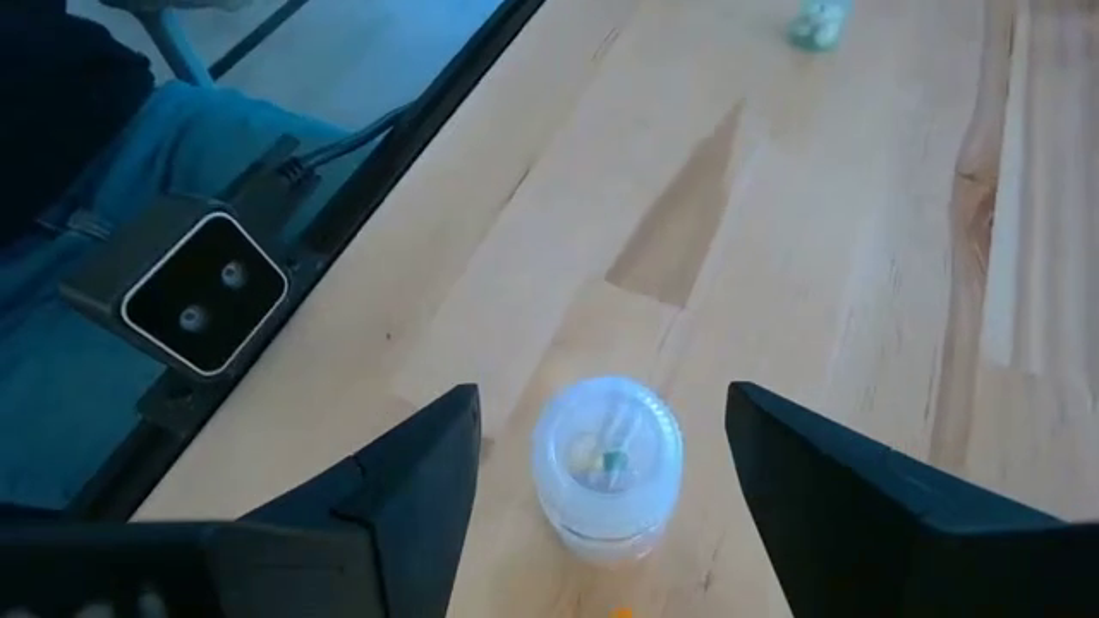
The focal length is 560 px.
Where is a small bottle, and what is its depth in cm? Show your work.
Position in the image: (811, 40)
Endpoints: (790, 25), (843, 25)
Span in pixels = 843 - 790 = 53 px
Physical span ≈ 2.3 cm
Distance = focal length * physical span / span in pixels = 560 * 2.3 / 53 = 24.3 cm
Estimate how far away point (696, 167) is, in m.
0.231
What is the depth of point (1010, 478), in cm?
15.9
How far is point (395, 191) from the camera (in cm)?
23.7
